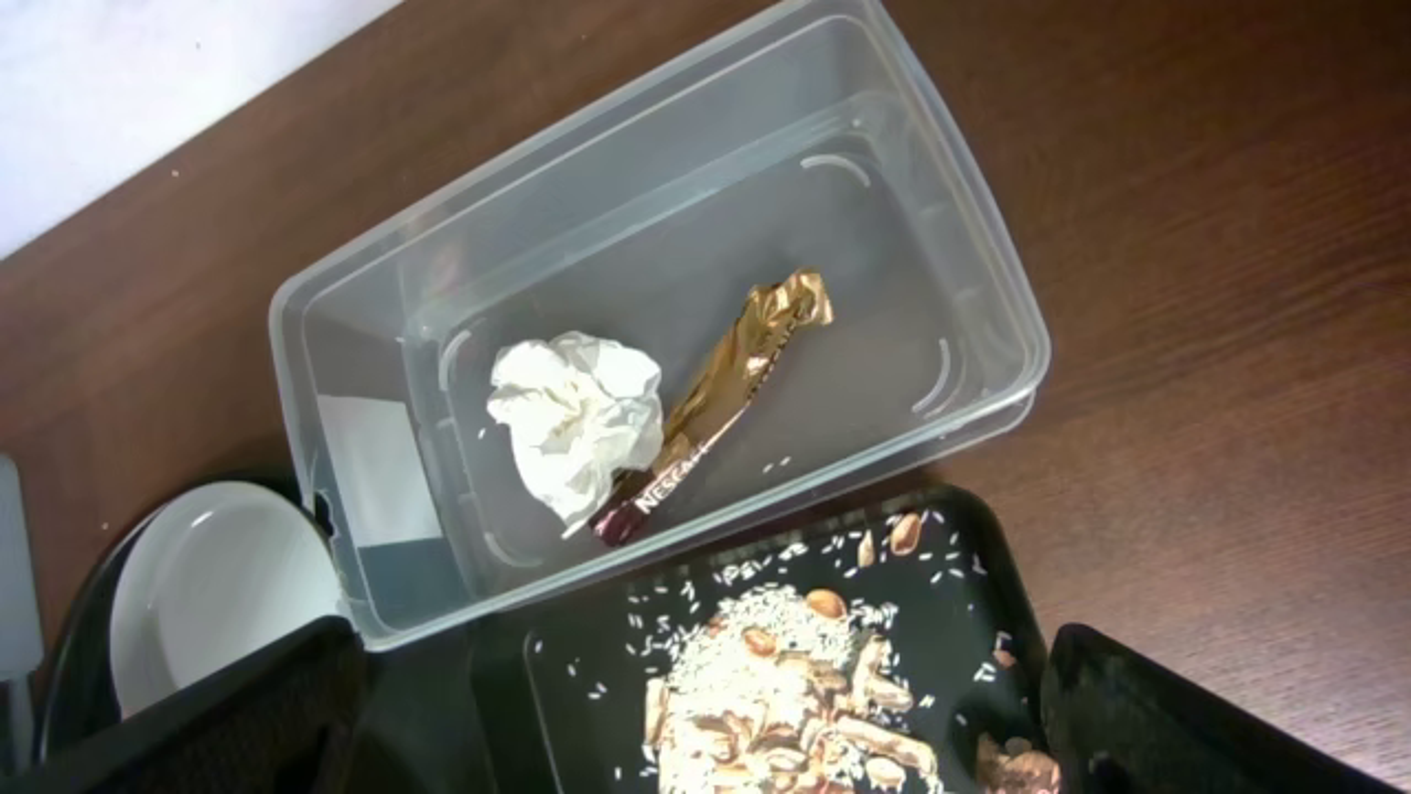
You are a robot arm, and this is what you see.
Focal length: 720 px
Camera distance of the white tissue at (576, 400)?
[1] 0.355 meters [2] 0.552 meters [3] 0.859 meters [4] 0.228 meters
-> 1
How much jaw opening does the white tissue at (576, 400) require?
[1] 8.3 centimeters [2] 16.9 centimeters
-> 1
